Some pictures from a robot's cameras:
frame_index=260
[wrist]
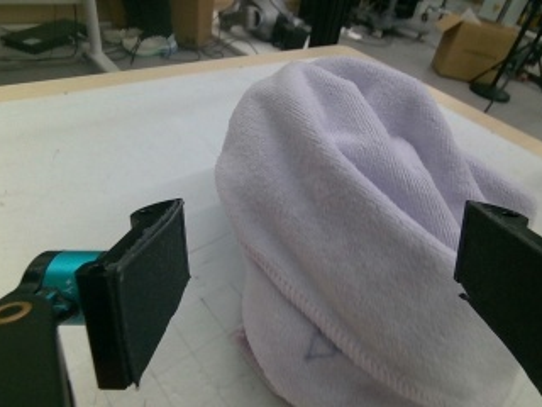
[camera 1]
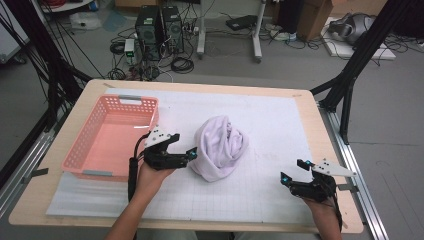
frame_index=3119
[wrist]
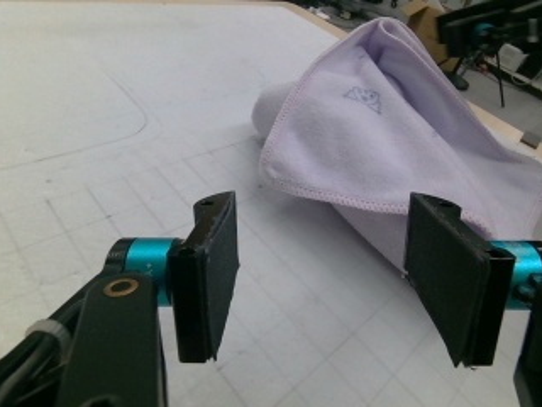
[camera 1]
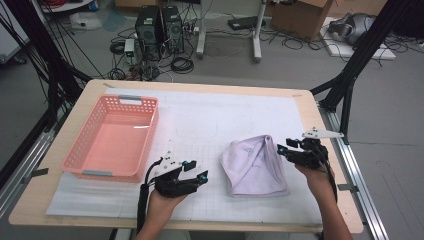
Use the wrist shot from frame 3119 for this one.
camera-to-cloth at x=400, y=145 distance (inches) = 8.7
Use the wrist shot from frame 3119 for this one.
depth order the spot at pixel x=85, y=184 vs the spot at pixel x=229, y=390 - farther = spot at pixel x=85, y=184
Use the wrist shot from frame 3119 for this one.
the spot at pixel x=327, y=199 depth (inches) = 7.6
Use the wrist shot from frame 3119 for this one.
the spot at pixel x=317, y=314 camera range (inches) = 6.8
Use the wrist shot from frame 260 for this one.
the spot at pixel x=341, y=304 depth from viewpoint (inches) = 5.4
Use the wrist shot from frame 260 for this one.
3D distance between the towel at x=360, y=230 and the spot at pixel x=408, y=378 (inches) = 2.3
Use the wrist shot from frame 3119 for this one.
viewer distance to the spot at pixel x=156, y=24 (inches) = 15.0
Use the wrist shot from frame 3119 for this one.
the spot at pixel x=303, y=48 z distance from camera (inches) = 17.3
